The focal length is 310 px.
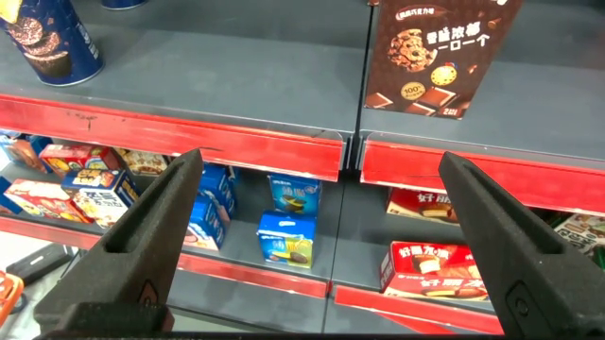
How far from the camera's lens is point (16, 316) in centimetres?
100.6

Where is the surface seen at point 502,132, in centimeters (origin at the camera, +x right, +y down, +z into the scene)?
(17.7, -3.2, 27.2)

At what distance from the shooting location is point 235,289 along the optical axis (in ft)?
2.884

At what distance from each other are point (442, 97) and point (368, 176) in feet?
0.304

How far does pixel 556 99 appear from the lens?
29.7 cm

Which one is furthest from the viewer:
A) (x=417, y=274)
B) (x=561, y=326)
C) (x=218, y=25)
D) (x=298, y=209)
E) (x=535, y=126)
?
(x=298, y=209)

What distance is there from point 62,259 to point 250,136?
4.136 feet

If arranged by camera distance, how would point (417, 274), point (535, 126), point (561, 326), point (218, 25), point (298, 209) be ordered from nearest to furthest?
point (561, 326) → point (535, 126) → point (218, 25) → point (417, 274) → point (298, 209)

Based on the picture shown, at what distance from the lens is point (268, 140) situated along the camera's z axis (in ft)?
0.948

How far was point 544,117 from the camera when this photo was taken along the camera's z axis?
28.2 centimetres

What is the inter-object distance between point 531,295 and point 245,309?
0.882 m

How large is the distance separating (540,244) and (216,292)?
929 mm

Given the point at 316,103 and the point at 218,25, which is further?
the point at 218,25

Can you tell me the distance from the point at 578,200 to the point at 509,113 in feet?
0.301

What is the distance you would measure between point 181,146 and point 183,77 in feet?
0.270

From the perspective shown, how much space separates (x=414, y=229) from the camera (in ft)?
2.275

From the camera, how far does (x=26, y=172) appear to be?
2.578 feet

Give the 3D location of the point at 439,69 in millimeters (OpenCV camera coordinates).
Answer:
(109, -79, 244)

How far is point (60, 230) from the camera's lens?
28.63 inches

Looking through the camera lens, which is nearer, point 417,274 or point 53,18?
point 53,18

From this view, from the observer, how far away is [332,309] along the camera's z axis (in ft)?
2.689

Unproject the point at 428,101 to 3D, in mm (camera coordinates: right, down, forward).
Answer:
(111, -59, 270)

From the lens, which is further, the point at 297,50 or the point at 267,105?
the point at 297,50
